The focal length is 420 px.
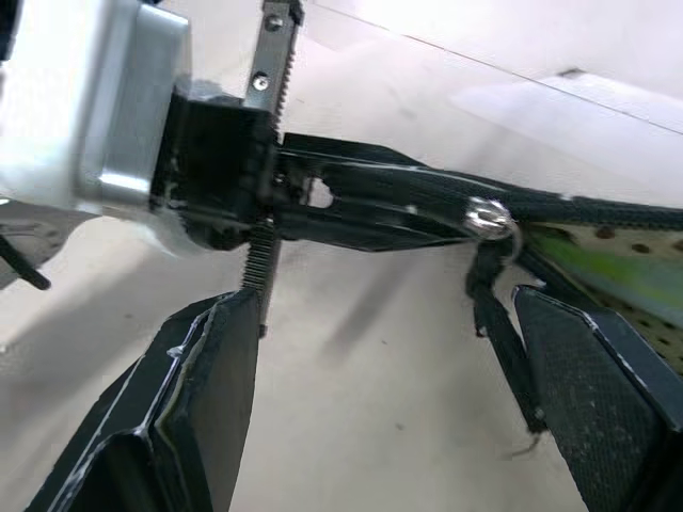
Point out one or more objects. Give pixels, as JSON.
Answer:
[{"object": "highlighter", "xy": [597, 267]}]

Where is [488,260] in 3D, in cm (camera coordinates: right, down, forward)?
(4.1, 0.1, 11.2)

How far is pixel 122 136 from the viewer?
0.296ft

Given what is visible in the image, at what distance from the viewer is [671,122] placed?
7.71 inches

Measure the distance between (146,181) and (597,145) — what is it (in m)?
0.205

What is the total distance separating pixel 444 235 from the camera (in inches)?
4.74

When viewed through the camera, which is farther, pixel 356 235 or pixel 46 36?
pixel 356 235

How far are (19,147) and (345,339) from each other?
138mm

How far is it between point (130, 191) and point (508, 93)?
0.217 metres

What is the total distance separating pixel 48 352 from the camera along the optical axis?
9.80 inches

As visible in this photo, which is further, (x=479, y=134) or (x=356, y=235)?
(x=479, y=134)

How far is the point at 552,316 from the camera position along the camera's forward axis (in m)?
0.083

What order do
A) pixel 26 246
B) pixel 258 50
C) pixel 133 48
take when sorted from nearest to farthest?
pixel 133 48 < pixel 258 50 < pixel 26 246

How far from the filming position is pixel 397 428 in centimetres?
15.7

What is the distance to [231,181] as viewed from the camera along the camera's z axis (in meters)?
0.112

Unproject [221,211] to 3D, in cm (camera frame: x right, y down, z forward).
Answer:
(-3.0, -1.2, 11.2)

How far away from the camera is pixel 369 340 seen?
18.3 centimetres

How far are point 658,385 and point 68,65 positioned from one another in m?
0.116
